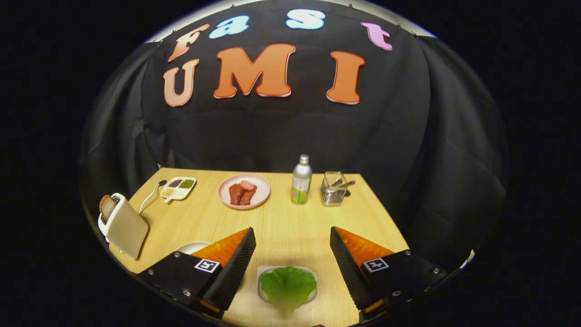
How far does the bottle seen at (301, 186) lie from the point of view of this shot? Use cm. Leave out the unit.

46.1

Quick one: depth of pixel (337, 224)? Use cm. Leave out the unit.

42.0

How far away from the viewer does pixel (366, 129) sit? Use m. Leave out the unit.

0.571

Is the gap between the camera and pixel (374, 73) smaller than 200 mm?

No

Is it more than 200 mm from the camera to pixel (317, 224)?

Yes

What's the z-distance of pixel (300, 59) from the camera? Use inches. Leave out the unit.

16.2

